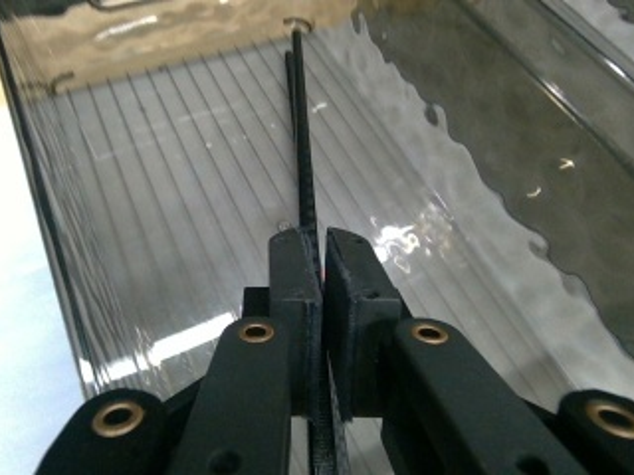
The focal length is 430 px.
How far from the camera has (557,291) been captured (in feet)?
0.632

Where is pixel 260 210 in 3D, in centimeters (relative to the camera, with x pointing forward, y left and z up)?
(19.0, 2.5, 1.2)

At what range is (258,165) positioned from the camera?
202 mm

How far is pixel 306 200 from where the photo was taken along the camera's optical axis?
0.191m

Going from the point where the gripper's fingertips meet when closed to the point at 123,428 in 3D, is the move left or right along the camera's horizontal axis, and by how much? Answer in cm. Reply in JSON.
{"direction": "left", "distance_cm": 2.4}

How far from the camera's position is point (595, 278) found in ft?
0.505

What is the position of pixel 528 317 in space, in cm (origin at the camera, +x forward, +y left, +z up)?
(18.8, -8.8, -3.4)

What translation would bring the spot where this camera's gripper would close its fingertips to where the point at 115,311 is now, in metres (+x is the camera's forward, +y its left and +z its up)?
(0.046, 0.077, -0.021)

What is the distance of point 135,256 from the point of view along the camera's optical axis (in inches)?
6.75

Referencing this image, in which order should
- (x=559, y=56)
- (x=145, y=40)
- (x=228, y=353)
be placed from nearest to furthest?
(x=228, y=353), (x=559, y=56), (x=145, y=40)

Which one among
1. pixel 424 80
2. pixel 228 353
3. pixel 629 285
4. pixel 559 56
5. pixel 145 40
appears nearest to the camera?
pixel 228 353

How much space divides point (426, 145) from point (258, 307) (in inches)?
5.72

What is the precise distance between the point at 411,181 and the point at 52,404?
0.576 ft

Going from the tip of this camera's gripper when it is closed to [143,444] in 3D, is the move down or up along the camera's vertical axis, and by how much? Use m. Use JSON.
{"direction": "down", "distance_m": 0.018}

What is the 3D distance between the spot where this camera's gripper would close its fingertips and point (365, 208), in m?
0.091

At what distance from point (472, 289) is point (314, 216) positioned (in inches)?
2.92

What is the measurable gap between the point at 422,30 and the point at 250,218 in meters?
0.106

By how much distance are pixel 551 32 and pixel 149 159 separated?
171 millimetres

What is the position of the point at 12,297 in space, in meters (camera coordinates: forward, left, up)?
(0.155, 0.118, -0.023)

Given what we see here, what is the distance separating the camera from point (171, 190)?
7.41 inches

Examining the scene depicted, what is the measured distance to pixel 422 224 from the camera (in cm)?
20.0

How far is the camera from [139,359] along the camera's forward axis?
0.154 metres

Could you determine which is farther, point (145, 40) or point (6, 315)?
point (145, 40)

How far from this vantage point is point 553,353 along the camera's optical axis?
7.20 inches

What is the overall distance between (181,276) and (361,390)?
0.364 ft

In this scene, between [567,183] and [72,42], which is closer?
[567,183]

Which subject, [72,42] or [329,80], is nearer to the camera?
[72,42]
